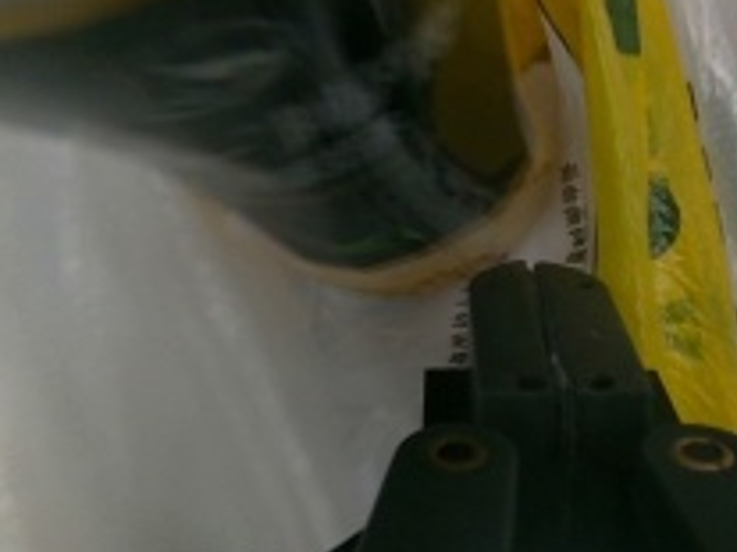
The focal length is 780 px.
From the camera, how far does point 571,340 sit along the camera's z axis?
3.41 inches

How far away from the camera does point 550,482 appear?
7.6cm

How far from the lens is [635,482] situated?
0.219 feet

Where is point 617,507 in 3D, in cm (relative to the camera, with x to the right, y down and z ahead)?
(2.5, 2.3, 7.4)

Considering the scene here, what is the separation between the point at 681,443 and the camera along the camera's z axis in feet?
0.219

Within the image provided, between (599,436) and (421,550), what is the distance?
1.02 inches

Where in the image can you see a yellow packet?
[635, 122]

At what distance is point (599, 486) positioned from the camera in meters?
0.075

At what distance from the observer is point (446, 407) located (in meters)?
0.086

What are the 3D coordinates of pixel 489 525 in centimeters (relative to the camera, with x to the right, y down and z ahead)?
(1.0, 1.9, 5.9)

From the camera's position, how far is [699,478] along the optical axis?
2.44 inches

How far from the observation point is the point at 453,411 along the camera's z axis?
0.281ft
